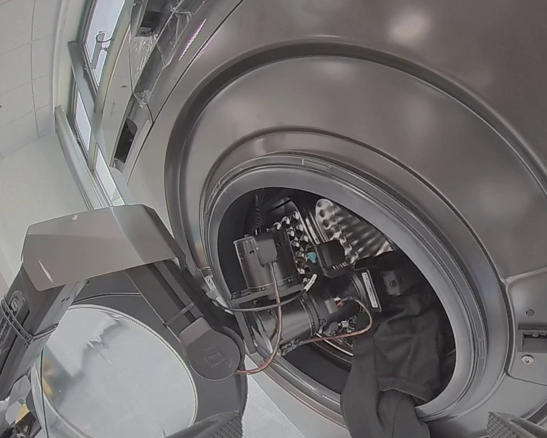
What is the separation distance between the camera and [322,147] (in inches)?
6.28

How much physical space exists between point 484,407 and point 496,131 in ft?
0.729

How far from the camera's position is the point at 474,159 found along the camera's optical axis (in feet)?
0.319

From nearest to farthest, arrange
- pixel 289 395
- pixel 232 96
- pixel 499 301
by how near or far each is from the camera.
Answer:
pixel 499 301
pixel 232 96
pixel 289 395

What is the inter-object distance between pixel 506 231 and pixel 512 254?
1.4 cm

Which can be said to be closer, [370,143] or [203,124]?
[370,143]

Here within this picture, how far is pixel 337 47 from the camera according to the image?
12.3 centimetres

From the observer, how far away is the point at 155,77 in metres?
0.235

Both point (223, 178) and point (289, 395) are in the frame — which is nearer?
point (223, 178)

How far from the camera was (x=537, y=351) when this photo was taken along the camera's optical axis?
0.306 feet

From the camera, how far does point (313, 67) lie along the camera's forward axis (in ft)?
0.453

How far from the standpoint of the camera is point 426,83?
101 millimetres

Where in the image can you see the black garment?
[397, 421]

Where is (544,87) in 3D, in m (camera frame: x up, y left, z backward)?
(0.060, -0.095, -0.064)

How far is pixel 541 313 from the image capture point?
0.291ft

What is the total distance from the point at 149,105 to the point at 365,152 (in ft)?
0.747

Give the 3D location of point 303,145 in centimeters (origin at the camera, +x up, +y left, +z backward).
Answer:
(4.7, -1.7, -16.9)

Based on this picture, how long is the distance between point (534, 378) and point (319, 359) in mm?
299
